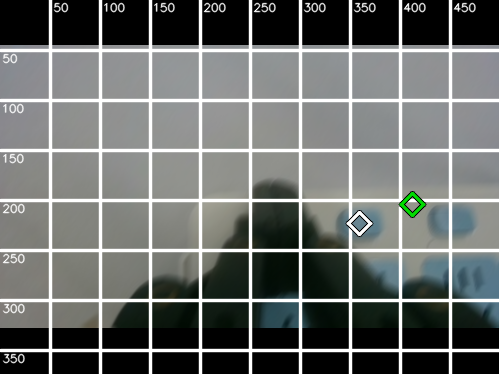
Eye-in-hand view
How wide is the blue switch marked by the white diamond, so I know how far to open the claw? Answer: About 12 mm
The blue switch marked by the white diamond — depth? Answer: About 111 mm
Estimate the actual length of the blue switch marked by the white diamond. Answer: About 19 mm
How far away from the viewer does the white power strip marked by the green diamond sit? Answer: About 116 mm
